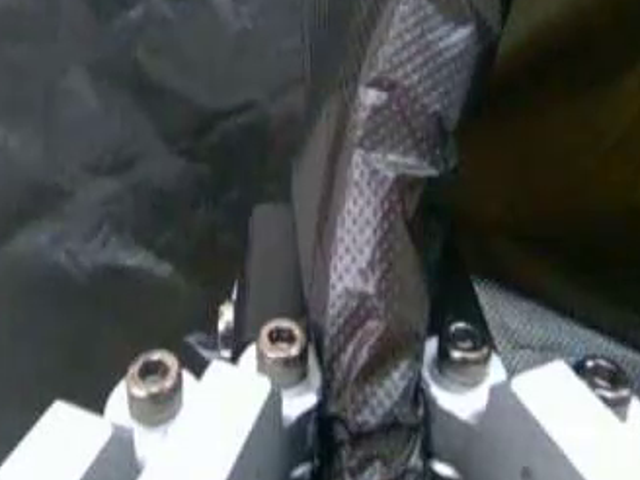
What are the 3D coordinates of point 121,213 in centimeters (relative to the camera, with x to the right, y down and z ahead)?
(-10.8, -1.1, 33.9)

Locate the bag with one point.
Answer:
(379, 305)

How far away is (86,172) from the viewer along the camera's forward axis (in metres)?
0.321

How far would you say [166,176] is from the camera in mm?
357

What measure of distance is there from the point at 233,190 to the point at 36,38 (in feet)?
0.439

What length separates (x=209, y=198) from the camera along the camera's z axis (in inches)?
14.85

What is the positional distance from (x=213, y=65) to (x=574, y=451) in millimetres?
321

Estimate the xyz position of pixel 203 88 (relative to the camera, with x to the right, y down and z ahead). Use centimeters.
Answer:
(-6.8, -6.6, 36.3)

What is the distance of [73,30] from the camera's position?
0.312 metres

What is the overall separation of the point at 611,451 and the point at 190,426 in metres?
0.046

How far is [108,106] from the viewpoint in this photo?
329mm

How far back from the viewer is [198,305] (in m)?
0.383

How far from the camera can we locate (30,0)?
11.43 inches

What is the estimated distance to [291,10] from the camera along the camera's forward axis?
15.25 inches
